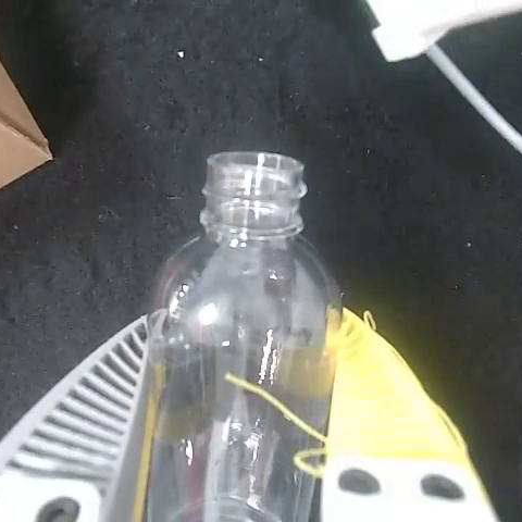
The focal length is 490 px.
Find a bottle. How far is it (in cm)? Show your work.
Location: (210, 467)
Opposite edges: (148, 336), (328, 337)
Size in the image = √((328 - 148)² + (337 - 336)²) = 180 px
Physical size ≈ 4.0 cm
Depth = focal length × physical size / size in the image = 490 × 4.0 / 180 = 10.9 cm
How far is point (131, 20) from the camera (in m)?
0.173
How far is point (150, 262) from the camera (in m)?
0.166
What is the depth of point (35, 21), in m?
0.174
